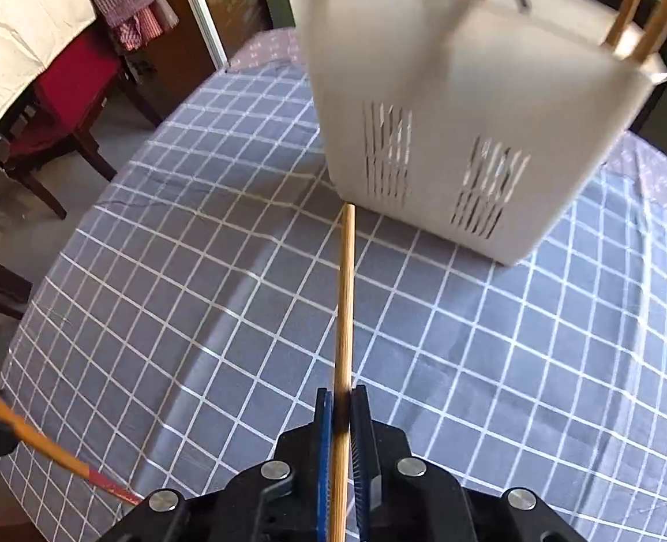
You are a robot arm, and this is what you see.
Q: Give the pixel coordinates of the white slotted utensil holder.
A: (460, 108)
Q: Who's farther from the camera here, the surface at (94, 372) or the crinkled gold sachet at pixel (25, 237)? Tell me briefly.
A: No crinkled gold sachet in view, so I can't say.
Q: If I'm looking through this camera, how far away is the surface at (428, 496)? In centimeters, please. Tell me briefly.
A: The surface at (428, 496) sits 6.2 cm from the camera.
